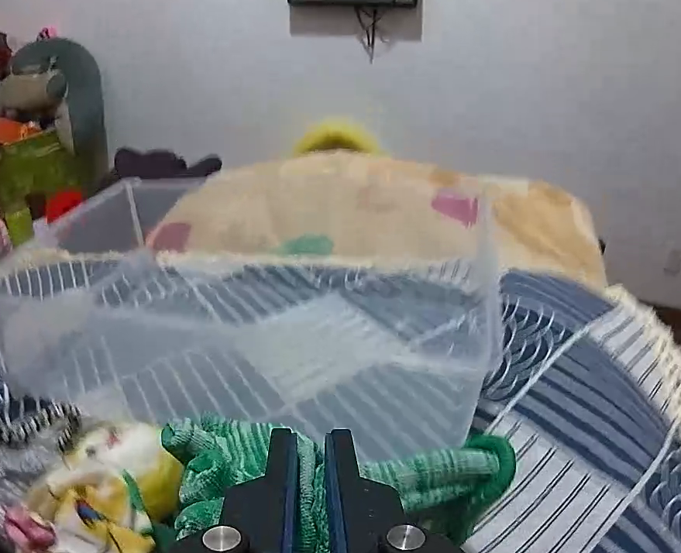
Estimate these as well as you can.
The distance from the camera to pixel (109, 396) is 0.6 feet.
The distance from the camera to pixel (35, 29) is 4.8 feet.
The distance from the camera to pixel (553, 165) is 4.7 feet.
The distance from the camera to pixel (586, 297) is 0.9 feet.
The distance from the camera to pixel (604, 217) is 4.8 feet.
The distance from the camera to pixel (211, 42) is 4.7 feet.
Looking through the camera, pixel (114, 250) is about 1.0 feet away.
